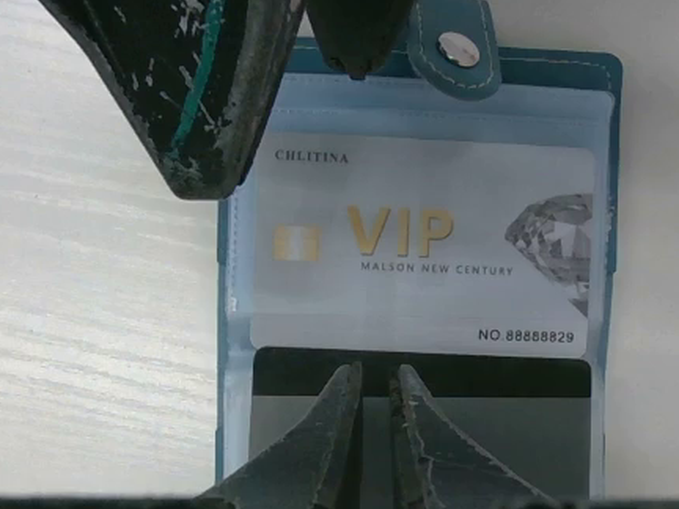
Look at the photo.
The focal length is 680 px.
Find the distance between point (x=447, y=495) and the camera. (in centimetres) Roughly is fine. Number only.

8

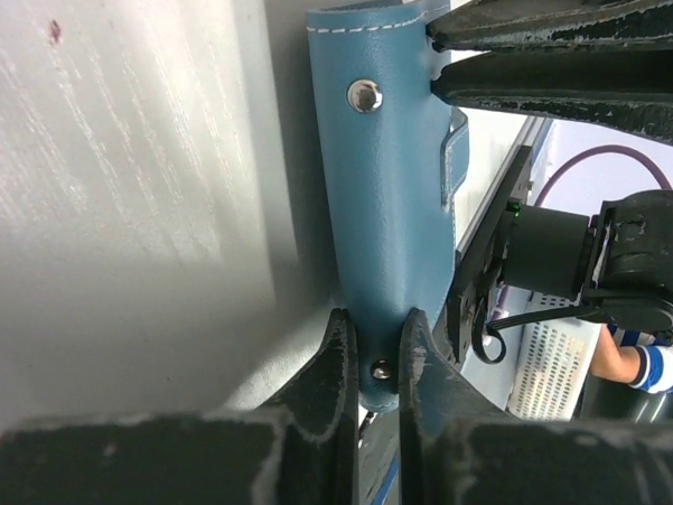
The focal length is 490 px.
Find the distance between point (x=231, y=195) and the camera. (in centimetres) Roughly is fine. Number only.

11

